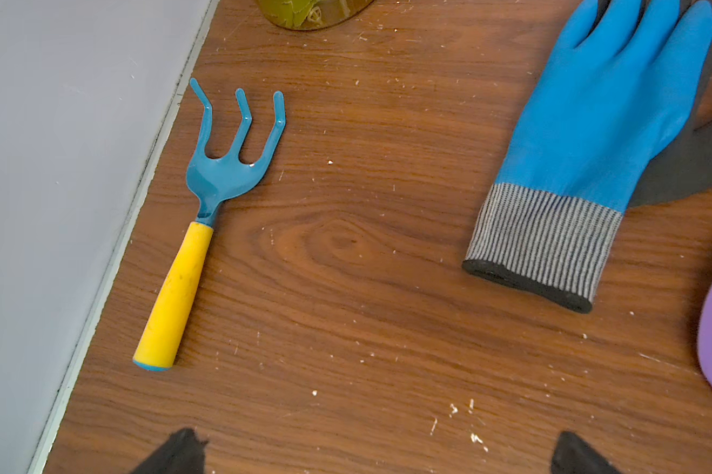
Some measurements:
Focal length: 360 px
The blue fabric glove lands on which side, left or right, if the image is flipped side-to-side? left
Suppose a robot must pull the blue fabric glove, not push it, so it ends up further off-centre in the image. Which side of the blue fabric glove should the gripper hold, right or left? right
